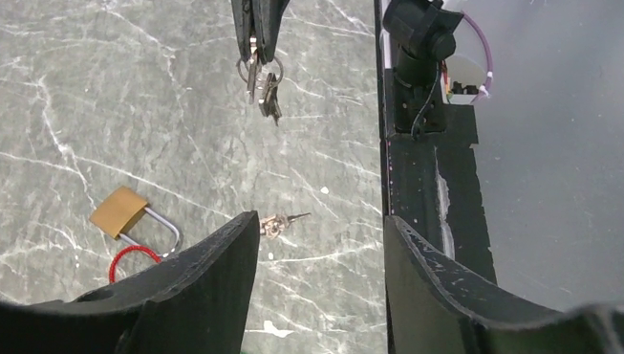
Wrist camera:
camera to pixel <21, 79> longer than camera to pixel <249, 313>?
Yes
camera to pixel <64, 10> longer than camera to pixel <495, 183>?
Yes
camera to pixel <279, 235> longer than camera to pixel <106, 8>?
No
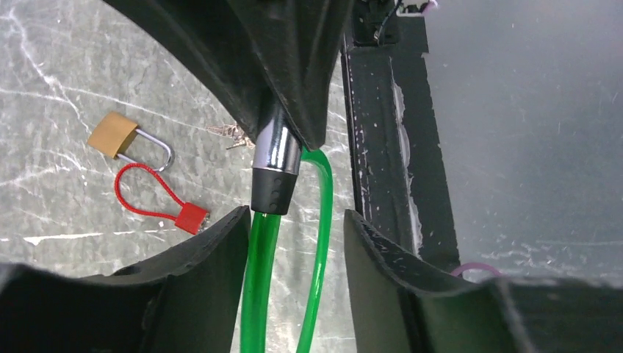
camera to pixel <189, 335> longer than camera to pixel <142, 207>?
No
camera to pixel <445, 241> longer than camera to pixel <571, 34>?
No
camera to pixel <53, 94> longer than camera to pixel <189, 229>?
Yes
